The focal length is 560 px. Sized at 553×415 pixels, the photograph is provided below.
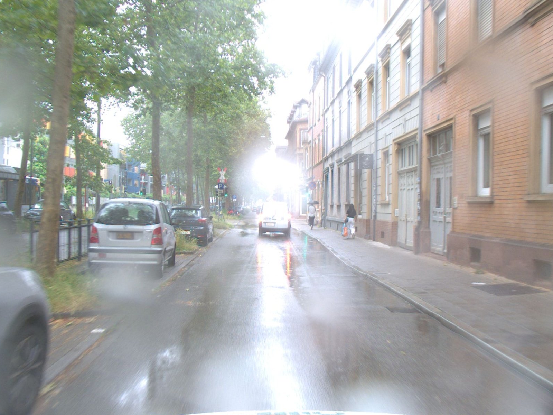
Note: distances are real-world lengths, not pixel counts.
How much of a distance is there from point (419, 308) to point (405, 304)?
0.28m

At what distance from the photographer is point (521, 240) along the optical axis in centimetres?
1061

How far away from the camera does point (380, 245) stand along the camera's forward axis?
20.6 m

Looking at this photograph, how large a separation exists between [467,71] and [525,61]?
2.90 m

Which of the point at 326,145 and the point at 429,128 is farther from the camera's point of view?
the point at 326,145

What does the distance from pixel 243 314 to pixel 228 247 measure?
1289cm

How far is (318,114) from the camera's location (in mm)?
45411

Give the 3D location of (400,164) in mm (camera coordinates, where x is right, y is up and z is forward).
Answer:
(4506, 1489, 20366)

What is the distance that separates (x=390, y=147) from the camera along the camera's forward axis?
21044 mm

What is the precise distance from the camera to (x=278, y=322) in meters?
7.49

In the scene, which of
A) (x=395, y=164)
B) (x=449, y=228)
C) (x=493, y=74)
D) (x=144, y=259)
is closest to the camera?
(x=144, y=259)

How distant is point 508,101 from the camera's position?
1133 centimetres

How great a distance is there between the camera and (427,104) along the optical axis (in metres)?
16.6

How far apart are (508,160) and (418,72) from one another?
7.08 meters

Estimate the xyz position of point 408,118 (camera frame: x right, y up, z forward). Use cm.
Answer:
(438, 281, 1850)

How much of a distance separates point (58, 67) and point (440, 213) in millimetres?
11250

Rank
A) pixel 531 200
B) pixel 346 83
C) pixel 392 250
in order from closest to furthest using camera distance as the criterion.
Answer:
pixel 531 200
pixel 392 250
pixel 346 83

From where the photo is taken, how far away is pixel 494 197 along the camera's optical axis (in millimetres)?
11770

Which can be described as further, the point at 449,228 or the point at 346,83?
the point at 346,83

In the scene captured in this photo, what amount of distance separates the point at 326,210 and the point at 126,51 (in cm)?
3037

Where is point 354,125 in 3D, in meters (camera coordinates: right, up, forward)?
(4.03, 4.00, 28.73)

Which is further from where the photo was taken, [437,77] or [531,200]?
[437,77]

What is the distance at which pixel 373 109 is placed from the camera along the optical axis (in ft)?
81.4
